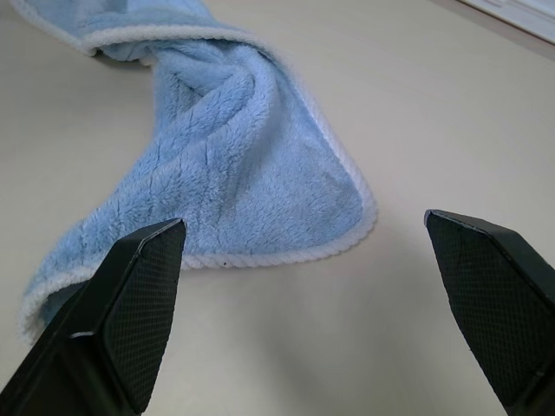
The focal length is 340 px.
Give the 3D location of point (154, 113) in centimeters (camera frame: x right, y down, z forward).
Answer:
(-7.6, -6.0, 21.8)

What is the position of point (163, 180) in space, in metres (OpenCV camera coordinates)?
(-0.051, -0.012, 0.159)

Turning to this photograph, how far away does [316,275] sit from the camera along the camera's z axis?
17.0cm

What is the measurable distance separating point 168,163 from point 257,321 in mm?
85

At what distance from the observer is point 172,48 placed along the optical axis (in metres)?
0.229

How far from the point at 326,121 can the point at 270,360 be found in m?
0.152

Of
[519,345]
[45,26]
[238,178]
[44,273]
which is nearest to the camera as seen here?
[519,345]

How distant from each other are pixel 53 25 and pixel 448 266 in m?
0.310

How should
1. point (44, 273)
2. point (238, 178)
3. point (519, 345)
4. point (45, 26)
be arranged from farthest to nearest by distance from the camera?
point (45, 26) > point (238, 178) > point (44, 273) > point (519, 345)

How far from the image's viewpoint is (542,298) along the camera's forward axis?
6.0 centimetres

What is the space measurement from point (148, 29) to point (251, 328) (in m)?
0.190

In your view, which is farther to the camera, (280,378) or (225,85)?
(225,85)

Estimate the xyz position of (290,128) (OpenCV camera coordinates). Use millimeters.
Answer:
(11, -51, 220)

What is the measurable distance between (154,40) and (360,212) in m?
0.173

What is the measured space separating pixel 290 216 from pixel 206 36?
0.132 m

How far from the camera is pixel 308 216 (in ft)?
0.617

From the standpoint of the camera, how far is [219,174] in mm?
175

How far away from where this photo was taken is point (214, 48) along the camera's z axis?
0.226 m

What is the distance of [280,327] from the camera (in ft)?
0.505

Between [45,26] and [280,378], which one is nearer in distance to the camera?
[280,378]

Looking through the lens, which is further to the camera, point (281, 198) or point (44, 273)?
point (281, 198)

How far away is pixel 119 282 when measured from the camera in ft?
0.207

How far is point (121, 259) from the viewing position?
0.069 meters
